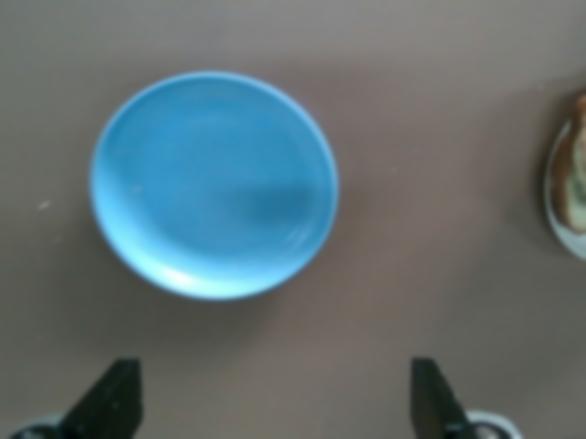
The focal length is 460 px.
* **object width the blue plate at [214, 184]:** 199 millimeters
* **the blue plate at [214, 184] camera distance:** 393 millimeters
